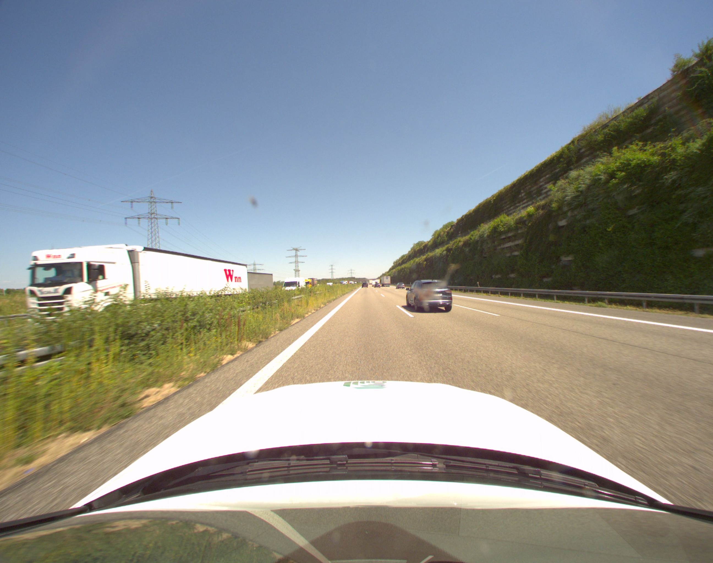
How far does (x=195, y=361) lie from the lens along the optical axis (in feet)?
15.5

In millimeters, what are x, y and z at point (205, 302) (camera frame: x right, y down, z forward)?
(-3784, 545, 6461)

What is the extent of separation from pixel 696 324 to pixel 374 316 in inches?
424

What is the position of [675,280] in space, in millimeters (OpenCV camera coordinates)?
(16191, 37, 13743)

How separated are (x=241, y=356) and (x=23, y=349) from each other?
2952mm

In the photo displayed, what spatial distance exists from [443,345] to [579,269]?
19.5 meters

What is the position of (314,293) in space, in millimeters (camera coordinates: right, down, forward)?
(-3615, 1000, 20590)

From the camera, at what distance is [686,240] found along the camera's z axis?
13717mm

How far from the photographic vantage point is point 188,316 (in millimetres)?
6166

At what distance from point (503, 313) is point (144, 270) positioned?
61.9 feet

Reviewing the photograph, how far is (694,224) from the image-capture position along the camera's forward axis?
13.5 m

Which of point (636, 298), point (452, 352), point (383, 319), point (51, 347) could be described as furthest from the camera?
point (636, 298)

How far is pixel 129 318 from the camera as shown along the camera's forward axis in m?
4.91

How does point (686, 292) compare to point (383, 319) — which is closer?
point (383, 319)

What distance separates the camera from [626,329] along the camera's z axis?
785 cm

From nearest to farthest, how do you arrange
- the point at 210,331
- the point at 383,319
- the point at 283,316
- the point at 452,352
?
1. the point at 452,352
2. the point at 210,331
3. the point at 283,316
4. the point at 383,319

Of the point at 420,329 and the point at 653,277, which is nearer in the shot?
the point at 420,329

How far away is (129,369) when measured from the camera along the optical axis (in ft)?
13.8

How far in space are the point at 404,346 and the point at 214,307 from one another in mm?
5198

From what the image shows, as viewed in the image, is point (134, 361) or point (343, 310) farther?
point (343, 310)

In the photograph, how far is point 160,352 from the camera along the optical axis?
498 centimetres

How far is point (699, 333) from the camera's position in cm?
723

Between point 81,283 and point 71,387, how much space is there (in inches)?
554
